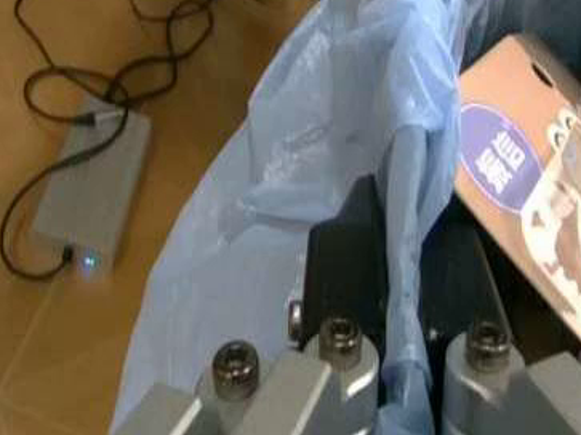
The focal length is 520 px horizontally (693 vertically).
the spot at pixel [28, 83] depth: 42.5 inches.
camera depth of the spot at pixel [204, 74]: 48.1 inches.
the spot at pixel [76, 191] camera distance: 38.0 inches.
estimated 3D distance, the spot at pixel [204, 74] to the spot at pixel [7, 296]: 21.3 inches.
3D dist the spot at pixel [76, 191] to the spot at pixel [26, 176]: 4.2 inches.
distance between the spot at pixel [45, 205] and the spot at pixel [28, 280]: 3.9 inches.
the spot at pixel [7, 296] z distance from camera: 35.4 inches.
